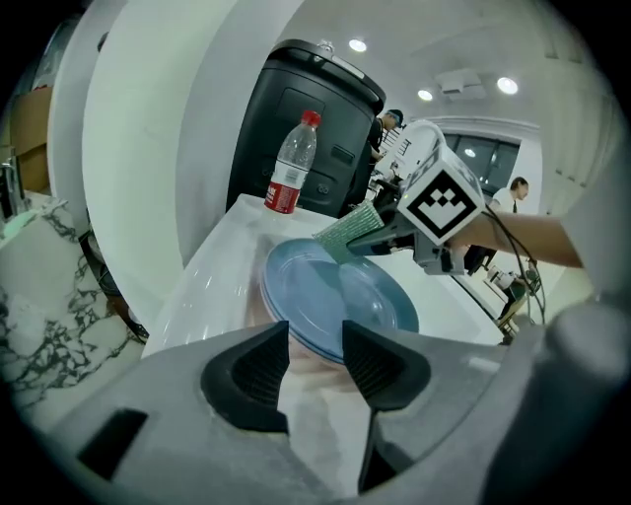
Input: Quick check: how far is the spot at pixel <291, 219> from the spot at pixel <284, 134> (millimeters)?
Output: 349 millimeters
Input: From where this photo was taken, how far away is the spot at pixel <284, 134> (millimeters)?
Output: 438 millimeters
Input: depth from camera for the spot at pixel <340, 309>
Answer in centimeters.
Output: 20.7 centimeters
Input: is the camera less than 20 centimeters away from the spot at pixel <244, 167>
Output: no
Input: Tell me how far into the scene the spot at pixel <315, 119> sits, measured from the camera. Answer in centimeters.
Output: 20.7 centimeters
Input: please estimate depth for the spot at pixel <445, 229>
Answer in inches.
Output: 4.9 inches
